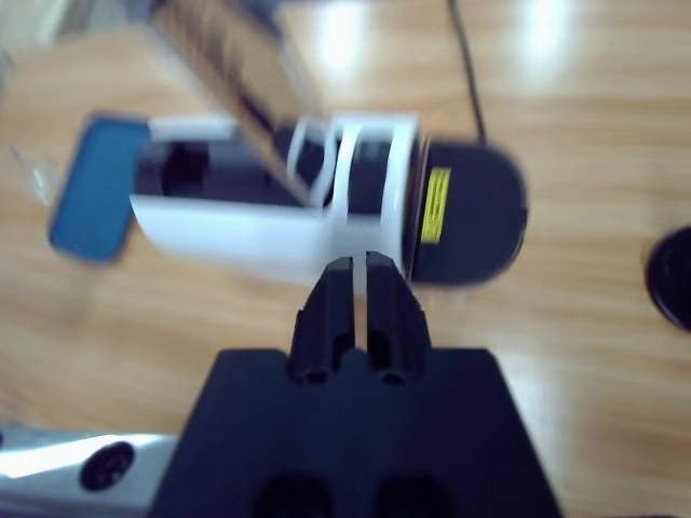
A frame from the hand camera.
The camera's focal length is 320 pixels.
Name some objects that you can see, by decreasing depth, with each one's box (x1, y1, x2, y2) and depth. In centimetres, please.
- black round object: [646, 228, 691, 330], 31.6 cm
- white and black device: [131, 113, 527, 286], 21.8 cm
- black round object: [410, 140, 528, 286], 21.4 cm

